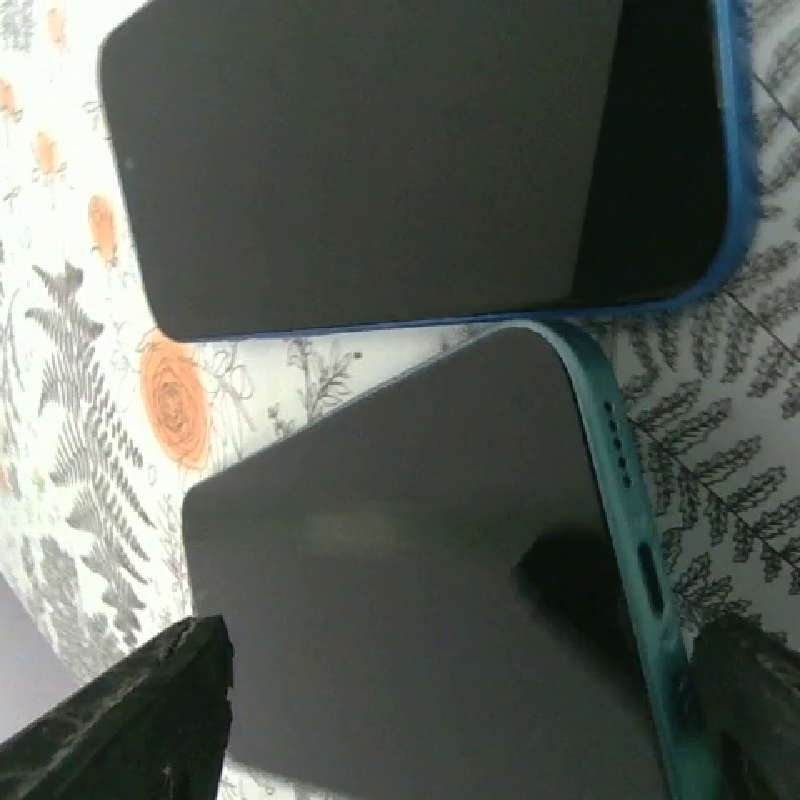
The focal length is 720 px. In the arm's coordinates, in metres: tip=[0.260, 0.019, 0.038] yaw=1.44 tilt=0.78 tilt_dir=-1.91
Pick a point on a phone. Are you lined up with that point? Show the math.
Phone: pixel (400, 162)
Where the gripper would land if lowered vertically: (540, 606)
Error right in the picture ~ -0.032 m
Error up in the picture ~ 0.063 m
Picture right, in the arm's axes = (cos(yaw), sin(yaw)) = (cos(1.44), sin(1.44)) = (0.130, 0.991)
Picture up, in the arm's axes = (-sin(yaw), cos(yaw)) = (-0.991, 0.130)
Move = error right * picture right + error up * picture up = -0.032 * (0.130, 0.991) + 0.063 * (-0.991, 0.130) = (-0.067, -0.024) m
Goal = tip + move = (0.260, 0.019) + (-0.067, -0.024) = (0.193, -0.005) m
Distance to move = sqrt((-0.067)**2 + (-0.024)**2) = 0.071 m
Lined up (within 0.02 m)? 0.071 >= 0.02, so no
